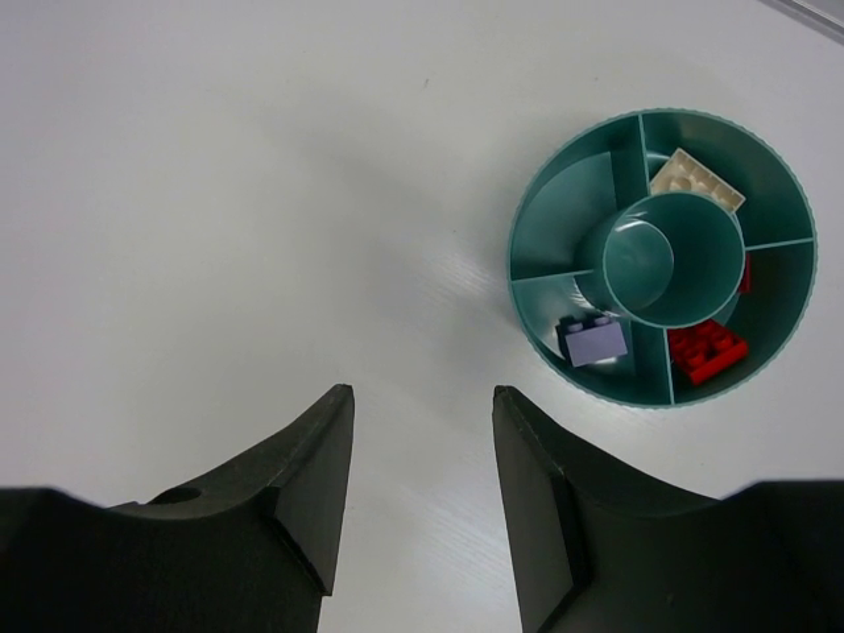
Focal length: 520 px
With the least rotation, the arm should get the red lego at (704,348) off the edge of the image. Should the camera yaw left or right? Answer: left
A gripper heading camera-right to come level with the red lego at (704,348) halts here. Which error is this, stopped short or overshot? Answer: stopped short
